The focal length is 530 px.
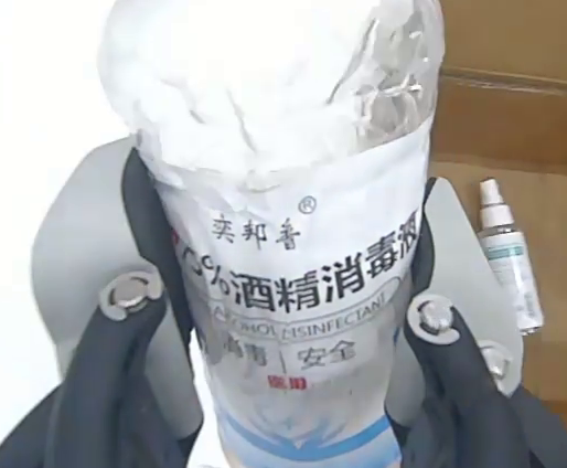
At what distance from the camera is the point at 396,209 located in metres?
0.10

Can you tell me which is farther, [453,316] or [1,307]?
[1,307]

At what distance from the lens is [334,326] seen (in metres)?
0.11

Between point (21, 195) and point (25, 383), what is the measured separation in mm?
169

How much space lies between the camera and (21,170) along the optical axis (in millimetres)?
497

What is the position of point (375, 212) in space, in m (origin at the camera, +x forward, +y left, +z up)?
(0.096, -0.017, 0.004)

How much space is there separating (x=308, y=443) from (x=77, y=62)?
483mm

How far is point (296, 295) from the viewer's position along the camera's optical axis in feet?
0.34

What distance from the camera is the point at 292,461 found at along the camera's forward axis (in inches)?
5.56

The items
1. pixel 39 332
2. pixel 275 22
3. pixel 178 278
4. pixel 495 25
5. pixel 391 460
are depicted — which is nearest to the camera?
pixel 275 22

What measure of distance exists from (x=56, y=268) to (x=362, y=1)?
0.07 metres

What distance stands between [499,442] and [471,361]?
0.61 inches

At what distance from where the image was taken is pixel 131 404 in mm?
83

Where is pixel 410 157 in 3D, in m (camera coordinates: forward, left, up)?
(0.095, -0.023, 0.014)

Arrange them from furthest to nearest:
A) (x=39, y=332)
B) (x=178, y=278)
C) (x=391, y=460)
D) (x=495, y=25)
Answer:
(x=39, y=332) → (x=495, y=25) → (x=391, y=460) → (x=178, y=278)

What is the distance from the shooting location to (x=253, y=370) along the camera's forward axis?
122mm

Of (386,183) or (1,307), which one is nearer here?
(386,183)

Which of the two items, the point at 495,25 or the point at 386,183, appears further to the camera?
the point at 495,25

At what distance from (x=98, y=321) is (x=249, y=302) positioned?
3.0cm

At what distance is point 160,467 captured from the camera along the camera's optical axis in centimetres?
8.4

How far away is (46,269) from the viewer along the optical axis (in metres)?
0.10

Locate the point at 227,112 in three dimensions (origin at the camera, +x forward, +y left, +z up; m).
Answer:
(0.082, 0.009, 0.019)

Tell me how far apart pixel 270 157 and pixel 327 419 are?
74 mm
